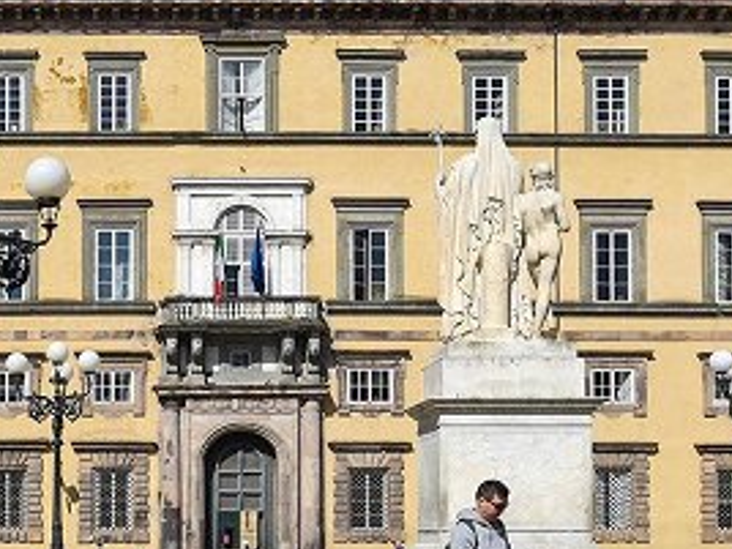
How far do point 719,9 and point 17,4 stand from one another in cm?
1833

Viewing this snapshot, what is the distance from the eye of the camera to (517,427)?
20.3m

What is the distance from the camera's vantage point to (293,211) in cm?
4979

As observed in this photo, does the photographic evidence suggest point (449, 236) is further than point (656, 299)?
No

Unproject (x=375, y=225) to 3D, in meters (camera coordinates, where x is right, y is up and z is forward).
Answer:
(0.24, 1.28, 50.20)

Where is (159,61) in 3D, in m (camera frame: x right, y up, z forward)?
(-5.41, 5.61, 50.19)

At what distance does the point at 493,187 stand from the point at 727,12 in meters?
31.7

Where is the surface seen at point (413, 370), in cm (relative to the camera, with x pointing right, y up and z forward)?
(122, -247, 4974)

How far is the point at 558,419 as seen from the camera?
20.3 m

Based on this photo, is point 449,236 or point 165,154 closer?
point 449,236

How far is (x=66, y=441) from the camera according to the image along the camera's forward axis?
158 ft

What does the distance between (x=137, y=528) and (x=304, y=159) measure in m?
10.5

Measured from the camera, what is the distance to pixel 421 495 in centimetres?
2182

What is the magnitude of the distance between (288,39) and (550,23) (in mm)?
6912

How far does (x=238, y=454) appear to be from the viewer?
162 feet

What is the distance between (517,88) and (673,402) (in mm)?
9106

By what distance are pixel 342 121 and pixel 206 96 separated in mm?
3643

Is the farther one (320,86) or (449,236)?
(320,86)

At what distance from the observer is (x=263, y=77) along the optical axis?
50.4 metres

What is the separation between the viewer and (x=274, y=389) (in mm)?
48713

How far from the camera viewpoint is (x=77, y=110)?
4981cm
